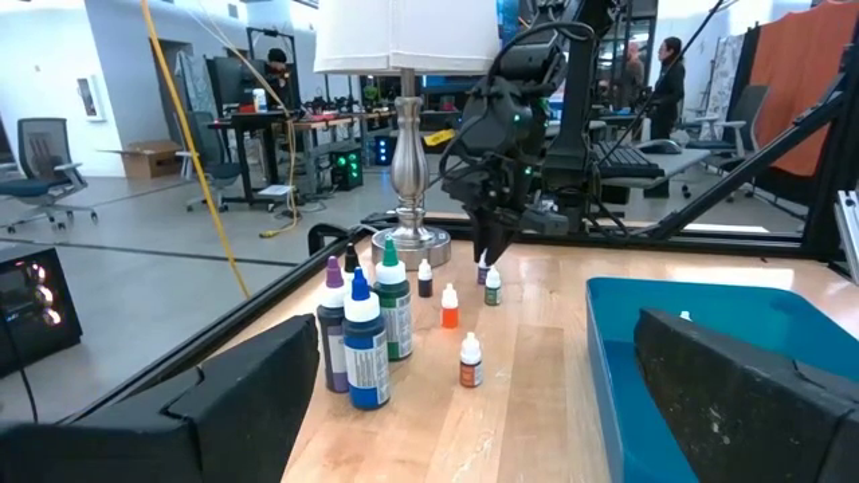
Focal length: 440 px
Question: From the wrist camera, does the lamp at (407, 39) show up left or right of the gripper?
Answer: Left.

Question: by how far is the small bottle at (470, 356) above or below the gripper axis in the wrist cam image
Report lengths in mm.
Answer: Down 166 millimeters.

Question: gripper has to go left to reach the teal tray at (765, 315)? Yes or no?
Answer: No.

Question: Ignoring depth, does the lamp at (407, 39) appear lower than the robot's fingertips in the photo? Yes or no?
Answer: No.

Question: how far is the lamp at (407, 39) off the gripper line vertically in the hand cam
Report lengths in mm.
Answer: Up 106 millimeters.

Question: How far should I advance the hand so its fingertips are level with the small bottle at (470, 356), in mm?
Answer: About 229 millimeters.

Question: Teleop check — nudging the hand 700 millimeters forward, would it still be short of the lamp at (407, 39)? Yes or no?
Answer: No.

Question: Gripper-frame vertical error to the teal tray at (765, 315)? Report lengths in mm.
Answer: Down 138 millimeters.

